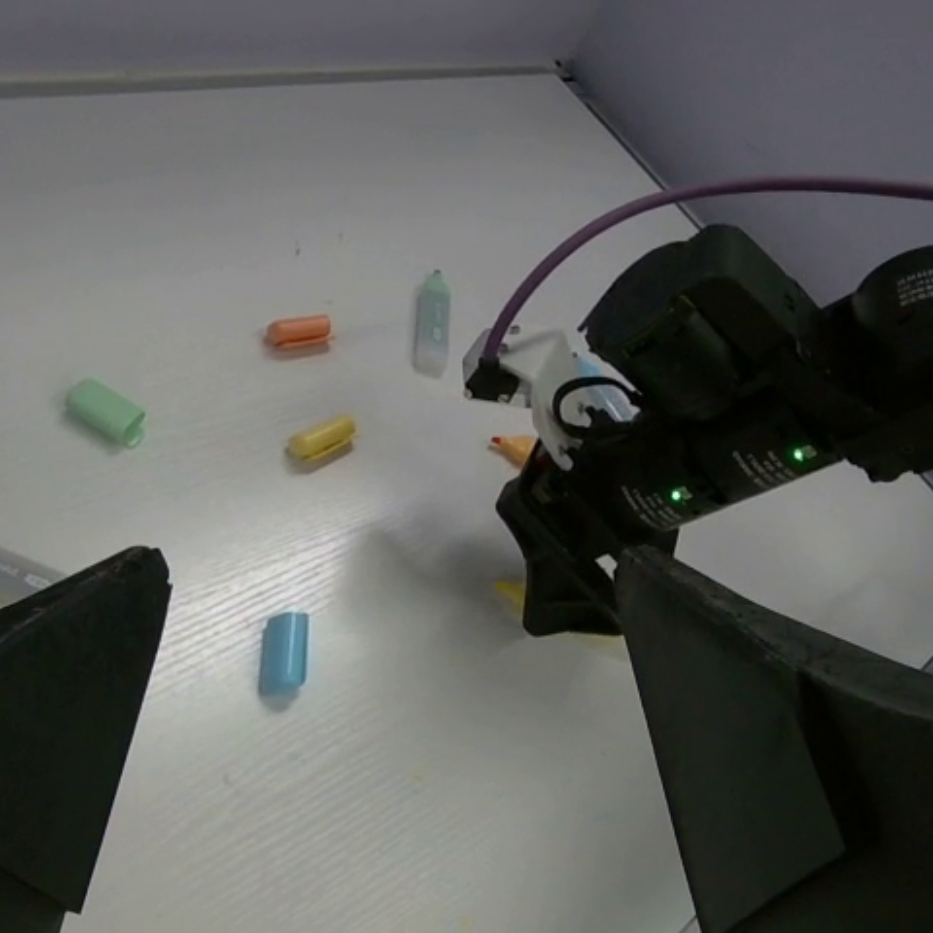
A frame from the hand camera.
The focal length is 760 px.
the orange eraser at pixel (294, 331) distance (gripper tips) (centimetres) = 38
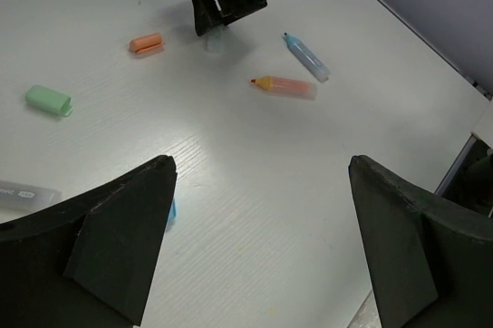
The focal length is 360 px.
the green cap distance (gripper tips) (centimetres) = 34
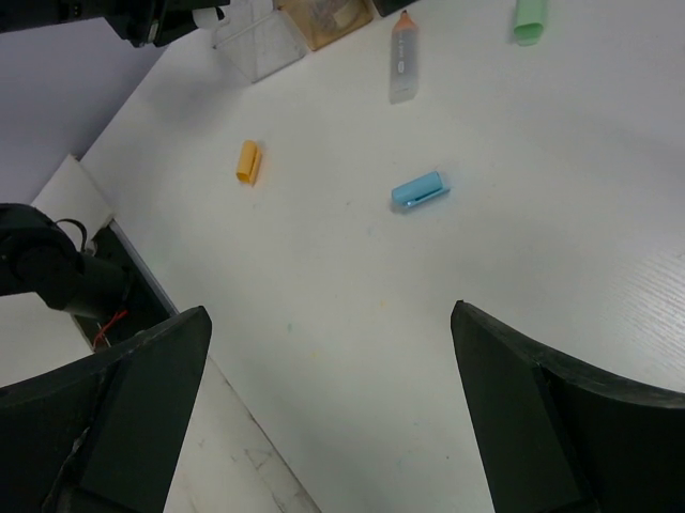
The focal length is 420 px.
the blue cap at pixel (426, 187) distance (gripper tips) (centimetres) = 20
